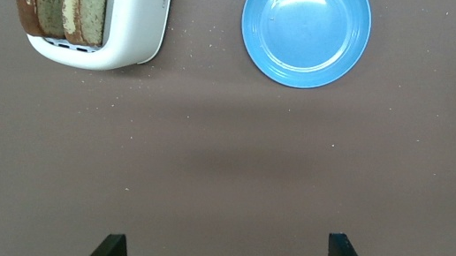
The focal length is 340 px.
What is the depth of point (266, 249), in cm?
64.9
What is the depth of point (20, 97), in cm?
58.7
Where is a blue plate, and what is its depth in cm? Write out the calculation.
Pixel: (307, 11)
Opposite edges: (242, 22), (370, 22)
Span in the image = 370 − 242 = 128 px
True span ≈ 19.7 cm
Distance from the camera = focal length × true span / span in the image = 340 × 19.7 / 128 = 52.3 cm
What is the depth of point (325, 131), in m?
0.59
